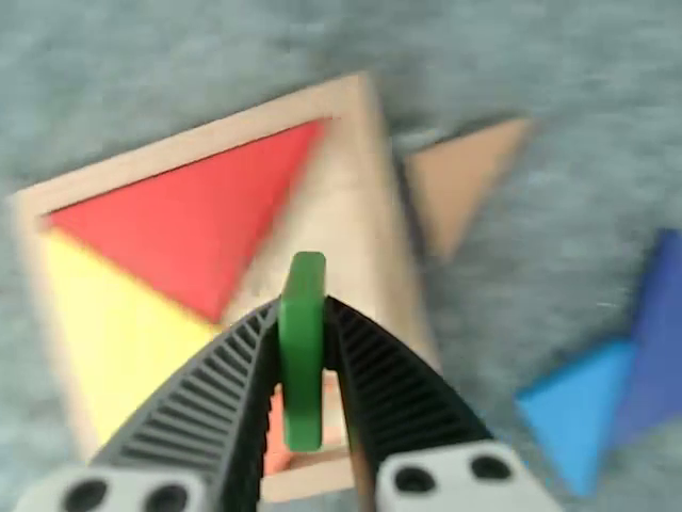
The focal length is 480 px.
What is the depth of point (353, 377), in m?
0.098
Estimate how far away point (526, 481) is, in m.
0.071
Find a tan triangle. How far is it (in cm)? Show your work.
Pixel: (451, 175)
Opposite edges: (422, 150), (487, 191)
Span in pixels = √((487 − 422)² + (191 − 150)²) = 77 px
True span ≈ 2.2 cm
Depth = focal length × true span / span in pixels = 480 × 2.2 / 77 = 13.7 cm
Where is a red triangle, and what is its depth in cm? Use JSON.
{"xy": [185, 228], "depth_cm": 15.2}
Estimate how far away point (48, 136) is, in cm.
16.8
